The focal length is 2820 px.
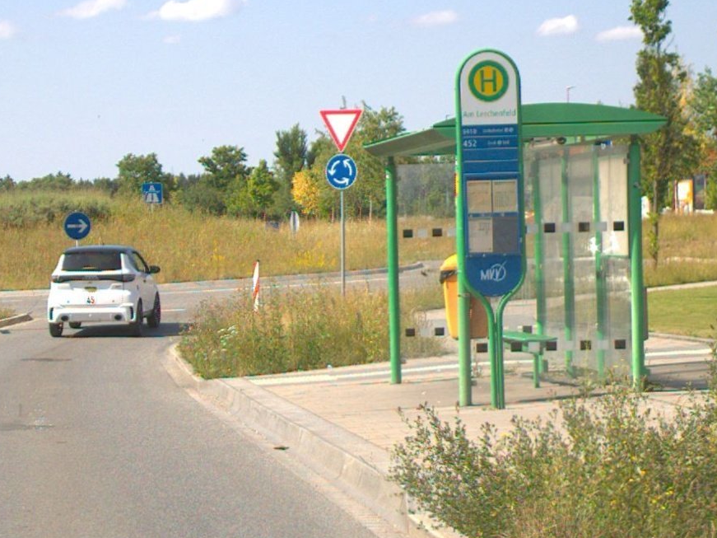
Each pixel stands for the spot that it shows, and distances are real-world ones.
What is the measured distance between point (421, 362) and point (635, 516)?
15.4 meters

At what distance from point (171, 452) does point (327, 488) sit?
3844 millimetres

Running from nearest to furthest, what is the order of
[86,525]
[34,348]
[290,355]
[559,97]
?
[86,525] < [559,97] < [290,355] < [34,348]

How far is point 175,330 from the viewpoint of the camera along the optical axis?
46300 mm

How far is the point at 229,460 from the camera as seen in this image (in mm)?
21530

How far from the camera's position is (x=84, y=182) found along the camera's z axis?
67.6 meters

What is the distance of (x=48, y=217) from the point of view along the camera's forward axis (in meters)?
65.6

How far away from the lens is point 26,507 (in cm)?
1757

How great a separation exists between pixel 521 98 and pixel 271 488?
557 centimetres

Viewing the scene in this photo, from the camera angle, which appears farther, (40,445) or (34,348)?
(34,348)

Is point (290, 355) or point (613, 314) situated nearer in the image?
point (613, 314)

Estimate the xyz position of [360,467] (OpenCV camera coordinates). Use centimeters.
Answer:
(1, 140, 2005)

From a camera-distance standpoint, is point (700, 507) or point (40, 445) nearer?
point (700, 507)

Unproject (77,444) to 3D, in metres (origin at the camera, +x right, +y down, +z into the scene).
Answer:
(-2.37, 1.47, 23.72)

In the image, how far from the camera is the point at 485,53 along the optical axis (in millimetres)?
23170

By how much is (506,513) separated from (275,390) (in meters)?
15.7

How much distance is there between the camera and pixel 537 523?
13.2m

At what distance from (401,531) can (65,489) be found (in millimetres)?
3666

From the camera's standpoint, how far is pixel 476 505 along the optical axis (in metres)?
13.6

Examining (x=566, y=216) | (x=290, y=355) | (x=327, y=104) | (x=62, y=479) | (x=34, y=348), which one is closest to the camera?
(x=62, y=479)

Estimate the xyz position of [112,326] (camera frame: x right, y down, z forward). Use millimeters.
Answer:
(-4142, 961, 47402)

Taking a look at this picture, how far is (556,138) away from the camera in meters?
24.1

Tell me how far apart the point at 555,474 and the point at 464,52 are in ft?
33.8
